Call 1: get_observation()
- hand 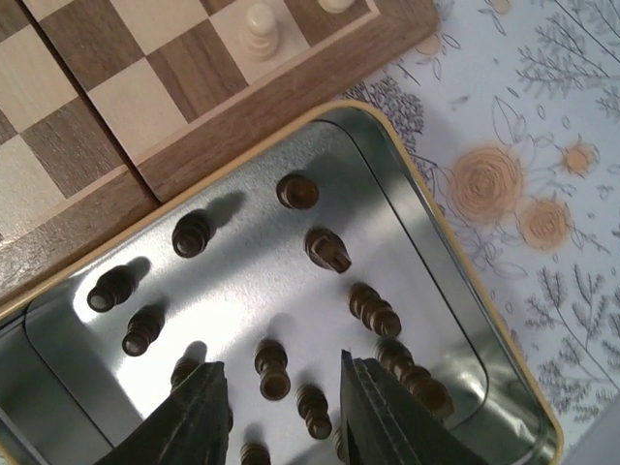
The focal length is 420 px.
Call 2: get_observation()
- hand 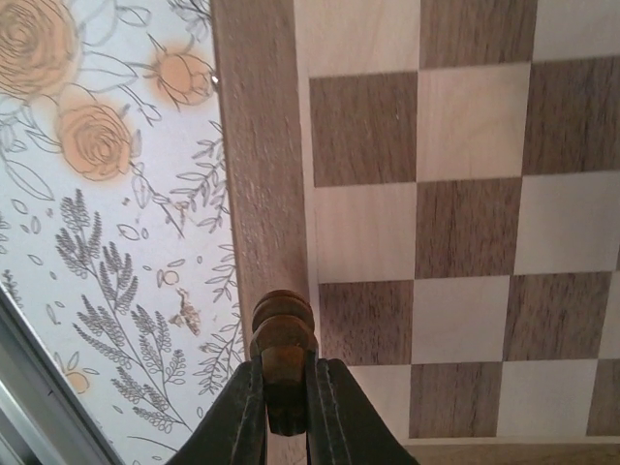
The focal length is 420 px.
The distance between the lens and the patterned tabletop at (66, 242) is 15.4 centimeters.
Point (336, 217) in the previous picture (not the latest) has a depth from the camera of 20.5 centimeters.
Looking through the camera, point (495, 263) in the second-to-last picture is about 22.8 centimeters away.
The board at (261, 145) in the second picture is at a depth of 12.1 centimeters.
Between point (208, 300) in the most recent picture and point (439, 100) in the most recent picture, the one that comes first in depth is point (439, 100) in the most recent picture.
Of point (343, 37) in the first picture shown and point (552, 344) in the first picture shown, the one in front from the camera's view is point (343, 37) in the first picture shown.
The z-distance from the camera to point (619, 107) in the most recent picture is 11.7 centimeters.
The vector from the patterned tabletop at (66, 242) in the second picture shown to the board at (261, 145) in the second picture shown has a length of 9.1 centimeters.
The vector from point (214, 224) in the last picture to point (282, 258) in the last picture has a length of 3.6 centimeters.
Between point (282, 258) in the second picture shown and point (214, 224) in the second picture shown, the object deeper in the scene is point (214, 224) in the second picture shown.
